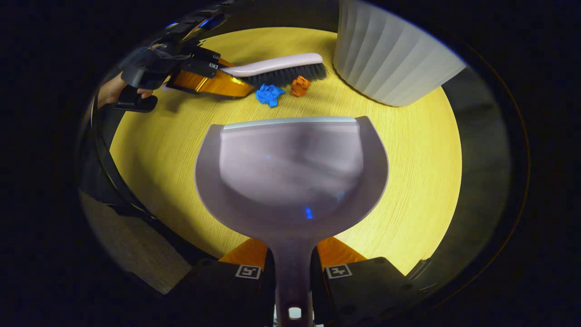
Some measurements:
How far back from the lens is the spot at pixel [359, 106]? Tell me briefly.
Looks like 20.8 centimeters.
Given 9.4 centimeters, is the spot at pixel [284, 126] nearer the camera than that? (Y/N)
N.
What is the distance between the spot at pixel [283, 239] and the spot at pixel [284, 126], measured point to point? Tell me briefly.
Roughly 14.4 centimeters.
